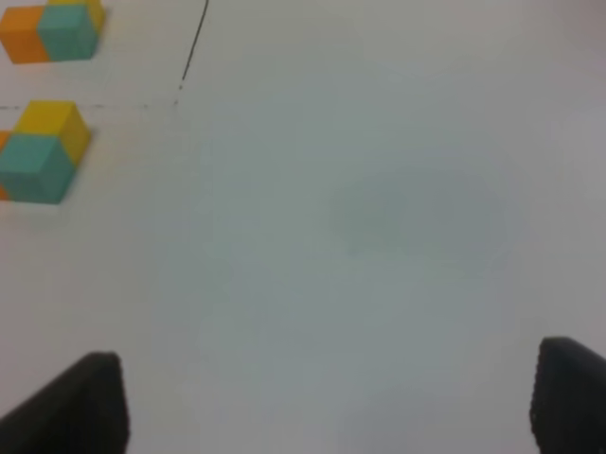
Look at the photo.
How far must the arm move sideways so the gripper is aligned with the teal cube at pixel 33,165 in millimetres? left by 195 millimetres
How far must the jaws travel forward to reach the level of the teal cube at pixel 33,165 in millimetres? approx. 301 millimetres
